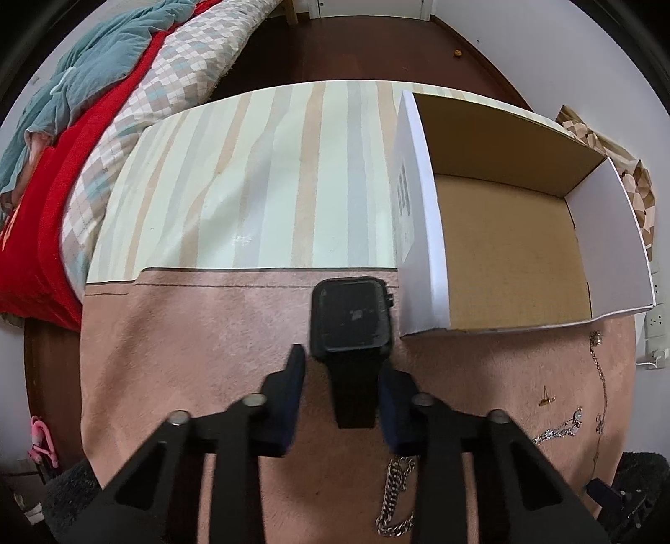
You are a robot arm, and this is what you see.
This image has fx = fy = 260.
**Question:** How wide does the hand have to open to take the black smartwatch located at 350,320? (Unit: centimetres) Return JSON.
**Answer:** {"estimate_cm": 3}

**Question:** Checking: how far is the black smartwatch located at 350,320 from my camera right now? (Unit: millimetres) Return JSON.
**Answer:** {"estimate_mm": 101}

